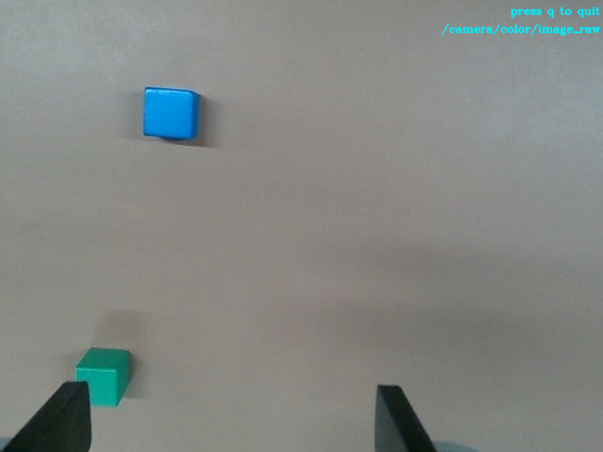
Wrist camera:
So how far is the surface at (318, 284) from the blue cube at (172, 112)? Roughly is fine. Roughly 263 mm.
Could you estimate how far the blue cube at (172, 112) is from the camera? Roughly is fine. Roughly 491 mm.
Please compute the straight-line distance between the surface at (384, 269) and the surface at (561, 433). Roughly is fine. Roughly 335 mm.
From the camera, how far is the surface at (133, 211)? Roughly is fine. Roughly 557 mm.
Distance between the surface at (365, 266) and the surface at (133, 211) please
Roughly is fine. Roughly 282 mm.
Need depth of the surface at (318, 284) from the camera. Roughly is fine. Roughly 594 mm.
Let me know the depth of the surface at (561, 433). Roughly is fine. Roughly 664 mm.
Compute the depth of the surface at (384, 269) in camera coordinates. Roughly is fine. Roughly 596 mm.
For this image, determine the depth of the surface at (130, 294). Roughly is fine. Roughly 579 mm.
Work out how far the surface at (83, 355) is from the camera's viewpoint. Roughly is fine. Roughly 593 mm.
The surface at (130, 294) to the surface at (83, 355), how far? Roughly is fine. Roughly 104 mm.
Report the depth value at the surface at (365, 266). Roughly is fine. Roughly 593 mm.
